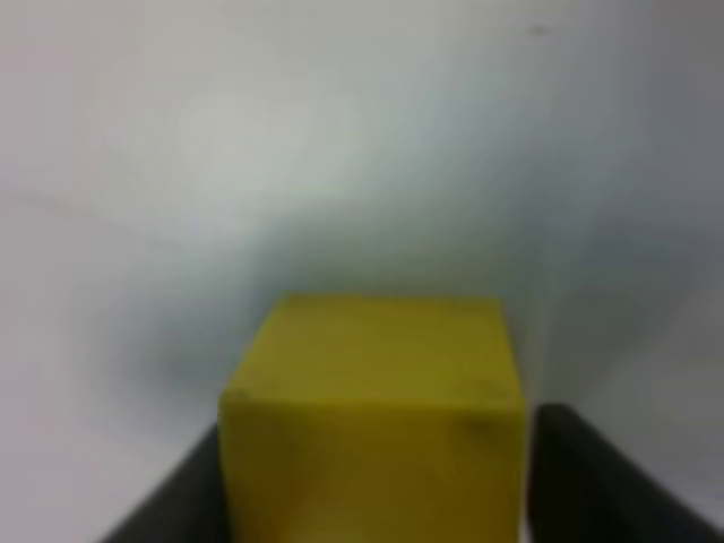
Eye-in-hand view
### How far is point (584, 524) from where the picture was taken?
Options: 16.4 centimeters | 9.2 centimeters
9.2 centimeters

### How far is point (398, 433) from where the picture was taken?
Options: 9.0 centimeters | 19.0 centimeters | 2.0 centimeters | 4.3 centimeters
9.0 centimeters

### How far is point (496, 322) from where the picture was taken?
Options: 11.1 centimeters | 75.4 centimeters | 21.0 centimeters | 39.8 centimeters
11.1 centimeters

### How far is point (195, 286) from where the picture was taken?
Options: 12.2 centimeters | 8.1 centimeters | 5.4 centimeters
12.2 centimeters

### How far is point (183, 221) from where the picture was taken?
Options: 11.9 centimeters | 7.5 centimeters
11.9 centimeters

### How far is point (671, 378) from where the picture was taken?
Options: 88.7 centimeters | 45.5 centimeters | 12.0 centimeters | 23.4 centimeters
12.0 centimeters

